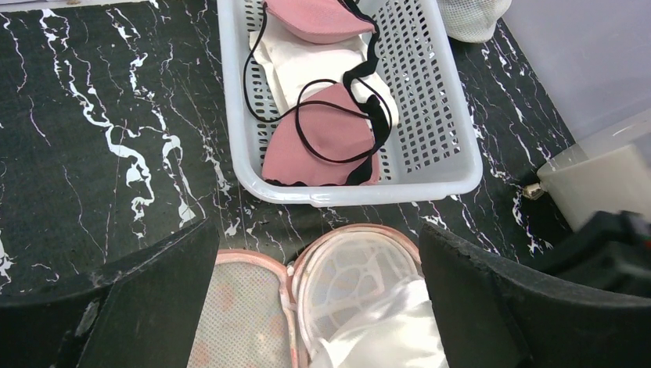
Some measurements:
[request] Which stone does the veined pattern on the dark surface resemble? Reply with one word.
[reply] Marble
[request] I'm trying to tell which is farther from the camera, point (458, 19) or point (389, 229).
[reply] Point (458, 19) sits farther back.
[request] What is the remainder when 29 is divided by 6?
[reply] The remainder is 5
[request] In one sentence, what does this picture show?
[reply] Dark gripper fingers reach over a black surface with white veins, near a white perforated basket holding pink and white fabric items with black straps, with pink-edged mesh items below it.
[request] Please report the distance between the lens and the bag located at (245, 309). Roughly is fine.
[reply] Maybe 32 centimetres.
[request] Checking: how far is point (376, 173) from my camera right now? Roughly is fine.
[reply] Roughly 36 centimetres from the viewpoint.
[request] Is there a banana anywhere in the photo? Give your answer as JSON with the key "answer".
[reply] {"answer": "no"}
